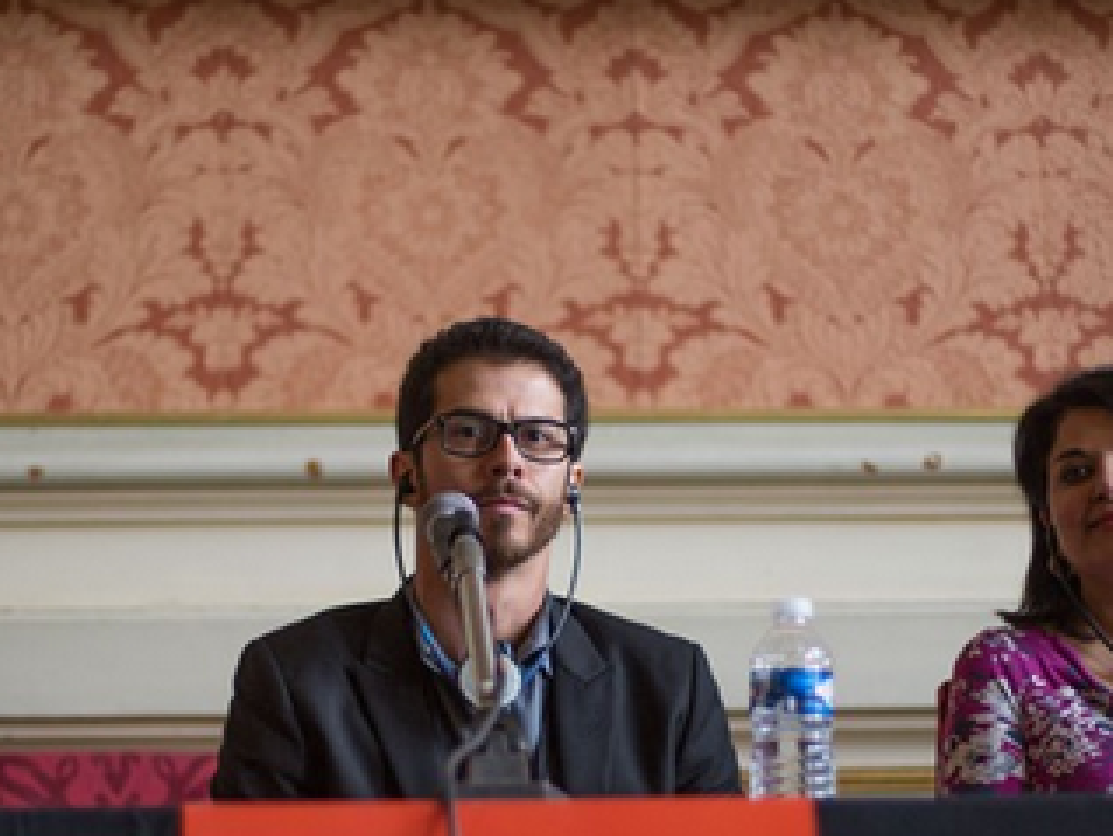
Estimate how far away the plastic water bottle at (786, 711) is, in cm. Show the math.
Edges: (792, 597), (791, 796)
Actual span across the line of sight ≈ 20.8 cm
Apparent span = sqrt((792 - 791)^2 + (796 - 597)^2) = 199 px
Focal length ≈ 2230 px
Distance from the camera = focal length * actual span / apparent span = 2230 * 20.8 / 199 = 233.1 cm
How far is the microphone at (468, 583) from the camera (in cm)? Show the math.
Edges: (442, 492), (494, 712)
Actual span across the line of sight ≈ 16.5 cm
Apparent span = sqrt((494 - 442)^2 + (712 - 492)^2) = 226 px
Distance from the camera = focal length * actual span / apparent span = 2230 * 16.5 / 226 = 162.8 cm
